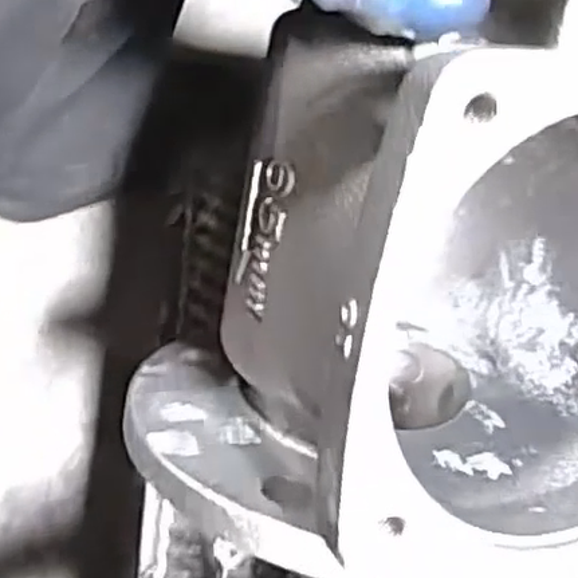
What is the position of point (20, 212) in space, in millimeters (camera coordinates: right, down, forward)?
(-199, -58, 613)

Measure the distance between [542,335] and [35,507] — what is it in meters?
0.444

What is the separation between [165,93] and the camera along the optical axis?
624 mm

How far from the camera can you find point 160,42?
451 mm

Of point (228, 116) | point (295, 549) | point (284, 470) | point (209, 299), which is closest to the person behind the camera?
point (295, 549)

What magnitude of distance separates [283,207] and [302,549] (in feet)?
0.343

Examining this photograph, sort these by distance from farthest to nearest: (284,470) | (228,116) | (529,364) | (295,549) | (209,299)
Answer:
(228,116) → (209,299) → (529,364) → (284,470) → (295,549)

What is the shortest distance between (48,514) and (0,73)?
401 mm

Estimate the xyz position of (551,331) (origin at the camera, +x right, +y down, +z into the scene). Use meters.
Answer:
(0.102, 0.016, 0.330)

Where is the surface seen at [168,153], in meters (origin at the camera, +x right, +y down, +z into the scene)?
(-0.092, -0.104, 0.626)

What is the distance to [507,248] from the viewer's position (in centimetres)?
34.8

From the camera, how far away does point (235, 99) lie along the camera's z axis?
620mm

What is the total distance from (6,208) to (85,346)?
119mm

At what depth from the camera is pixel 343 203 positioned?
0.235m

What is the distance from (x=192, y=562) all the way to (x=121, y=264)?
0.881 feet

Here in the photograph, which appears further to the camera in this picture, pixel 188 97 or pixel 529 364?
pixel 188 97

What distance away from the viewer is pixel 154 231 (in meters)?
0.628

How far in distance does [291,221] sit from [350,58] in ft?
0.180

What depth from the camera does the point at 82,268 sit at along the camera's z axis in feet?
2.104

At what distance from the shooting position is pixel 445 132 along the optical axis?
19.7 centimetres

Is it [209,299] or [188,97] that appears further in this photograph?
[188,97]

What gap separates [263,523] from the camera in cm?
26.4
